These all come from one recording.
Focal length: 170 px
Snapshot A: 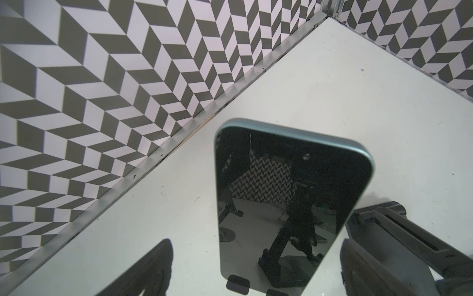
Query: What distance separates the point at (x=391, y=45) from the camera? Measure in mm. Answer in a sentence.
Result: Seen from the camera, the point at (x=391, y=45) lies at a depth of 335 mm.
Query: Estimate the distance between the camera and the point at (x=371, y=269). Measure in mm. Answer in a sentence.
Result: In camera coordinates, the point at (x=371, y=269) has a depth of 68 mm.
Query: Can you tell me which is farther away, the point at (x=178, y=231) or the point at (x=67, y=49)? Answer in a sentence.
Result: Of the point at (x=178, y=231) and the point at (x=67, y=49), the one sitting further away is the point at (x=178, y=231).
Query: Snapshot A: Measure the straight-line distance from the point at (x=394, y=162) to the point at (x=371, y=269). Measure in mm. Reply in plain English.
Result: Straight-line distance, the point at (x=394, y=162) to the point at (x=371, y=269): 214 mm.
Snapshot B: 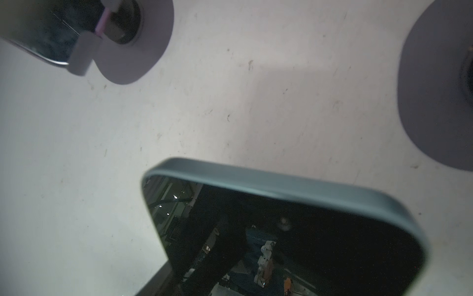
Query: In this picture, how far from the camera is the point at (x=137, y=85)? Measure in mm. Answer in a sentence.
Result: The distance between the camera and the point at (x=137, y=85) comes out to 129 mm.
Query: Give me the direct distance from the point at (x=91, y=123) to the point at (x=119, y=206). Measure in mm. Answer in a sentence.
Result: Taking depth into account, the point at (x=91, y=123) and the point at (x=119, y=206) are 72 mm apart.
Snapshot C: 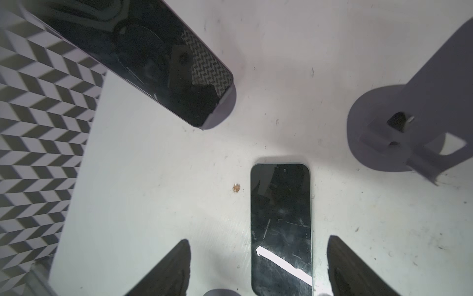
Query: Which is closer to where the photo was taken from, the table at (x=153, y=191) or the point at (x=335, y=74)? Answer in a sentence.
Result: Of the table at (x=153, y=191) and the point at (x=335, y=74), the shallower in depth is the point at (x=335, y=74).
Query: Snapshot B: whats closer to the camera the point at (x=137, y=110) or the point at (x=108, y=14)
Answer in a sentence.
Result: In the depth comparison of the point at (x=137, y=110) and the point at (x=108, y=14), the closer one is the point at (x=108, y=14).
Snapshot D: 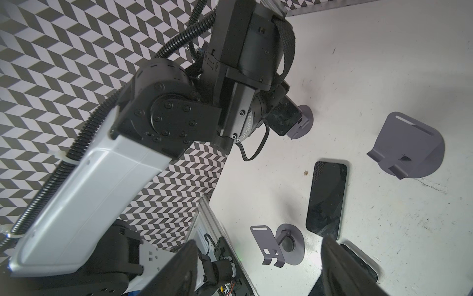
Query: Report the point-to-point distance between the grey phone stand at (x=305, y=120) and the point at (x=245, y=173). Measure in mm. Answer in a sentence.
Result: Taking depth into account, the grey phone stand at (x=305, y=120) and the point at (x=245, y=173) are 260 mm apart.
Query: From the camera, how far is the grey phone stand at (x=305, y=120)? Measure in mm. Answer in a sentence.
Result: From the viewpoint of this photo, the grey phone stand at (x=305, y=120) is 386 mm away.
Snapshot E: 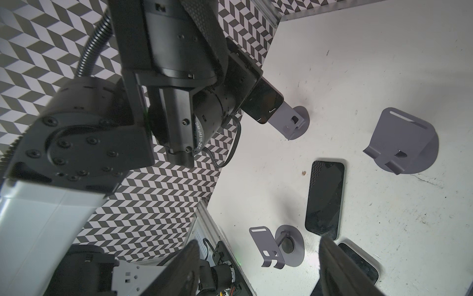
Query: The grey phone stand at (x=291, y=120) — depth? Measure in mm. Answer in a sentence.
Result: The z-distance from the camera to the grey phone stand at (x=291, y=120) is 392 mm.
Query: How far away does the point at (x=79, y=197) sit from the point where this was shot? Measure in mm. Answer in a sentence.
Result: The estimated depth of the point at (x=79, y=197) from the camera is 135 mm.
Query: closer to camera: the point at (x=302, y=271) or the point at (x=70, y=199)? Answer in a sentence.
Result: Looking at the point at (x=302, y=271) and the point at (x=70, y=199), what sits nearer the lens is the point at (x=70, y=199).
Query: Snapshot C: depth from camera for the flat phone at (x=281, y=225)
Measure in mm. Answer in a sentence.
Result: In camera coordinates, the flat phone at (x=281, y=225) has a depth of 191 mm.
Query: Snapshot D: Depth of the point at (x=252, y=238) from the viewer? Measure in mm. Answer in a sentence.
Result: The z-distance from the camera to the point at (x=252, y=238) is 480 mm.
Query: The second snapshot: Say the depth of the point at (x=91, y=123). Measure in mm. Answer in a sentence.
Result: The point at (x=91, y=123) lies at roughly 143 mm from the camera.
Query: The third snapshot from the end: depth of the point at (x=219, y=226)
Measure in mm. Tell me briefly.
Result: The depth of the point at (x=219, y=226) is 219 mm.
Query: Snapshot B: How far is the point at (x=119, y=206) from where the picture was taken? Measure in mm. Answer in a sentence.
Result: The distance between the camera and the point at (x=119, y=206) comes out to 138 mm.
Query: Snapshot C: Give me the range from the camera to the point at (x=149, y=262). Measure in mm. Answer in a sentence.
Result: The range from the camera to the point at (x=149, y=262) is 250 mm.
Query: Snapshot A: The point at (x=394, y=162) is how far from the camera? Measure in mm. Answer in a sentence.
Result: The point at (x=394, y=162) appears at a camera distance of 223 mm.
